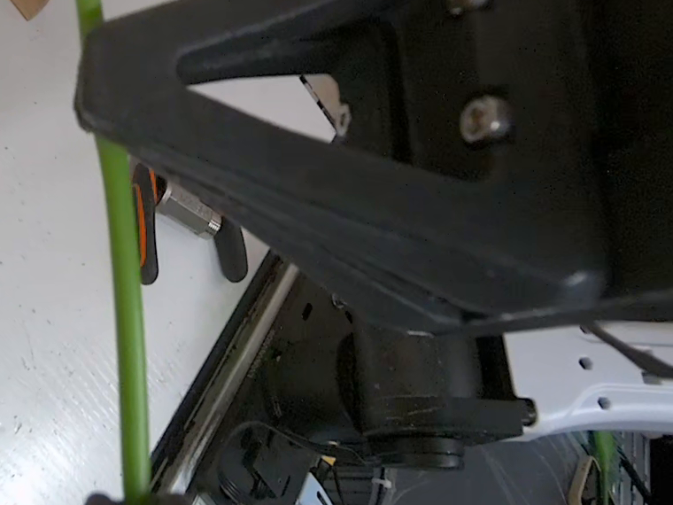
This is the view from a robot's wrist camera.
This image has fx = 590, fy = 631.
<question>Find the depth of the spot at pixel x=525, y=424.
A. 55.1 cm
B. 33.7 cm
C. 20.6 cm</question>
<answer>B.</answer>
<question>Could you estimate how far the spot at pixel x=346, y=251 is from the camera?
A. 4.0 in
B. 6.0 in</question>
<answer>A.</answer>
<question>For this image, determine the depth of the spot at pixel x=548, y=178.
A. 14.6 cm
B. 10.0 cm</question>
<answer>B.</answer>
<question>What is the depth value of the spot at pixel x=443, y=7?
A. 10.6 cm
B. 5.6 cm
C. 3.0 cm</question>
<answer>A.</answer>
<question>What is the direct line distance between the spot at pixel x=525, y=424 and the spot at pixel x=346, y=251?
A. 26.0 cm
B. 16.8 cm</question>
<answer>A.</answer>
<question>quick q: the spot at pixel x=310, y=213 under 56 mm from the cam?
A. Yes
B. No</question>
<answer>B.</answer>
